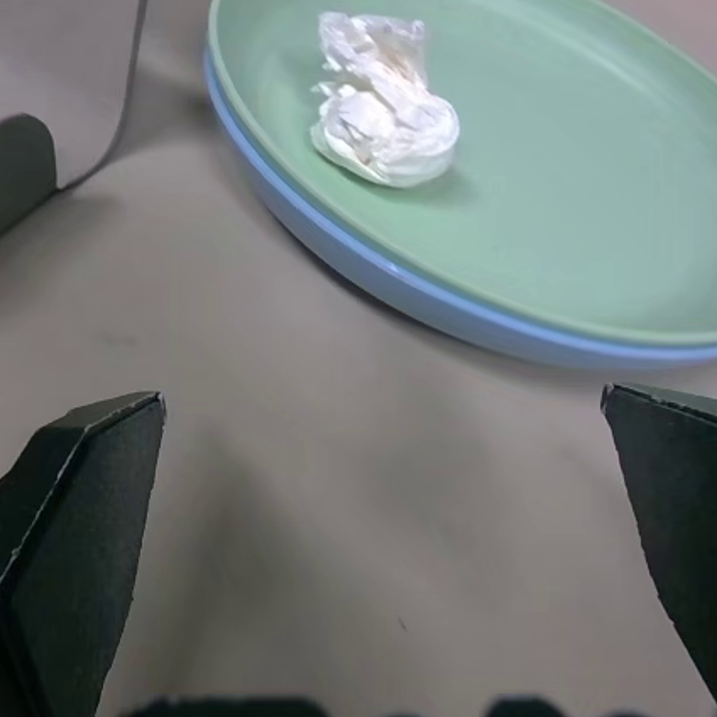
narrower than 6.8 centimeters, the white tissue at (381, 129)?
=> Yes.
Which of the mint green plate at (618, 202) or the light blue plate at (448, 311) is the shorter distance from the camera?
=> The light blue plate.
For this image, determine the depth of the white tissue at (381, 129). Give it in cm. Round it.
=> Around 15 centimeters.
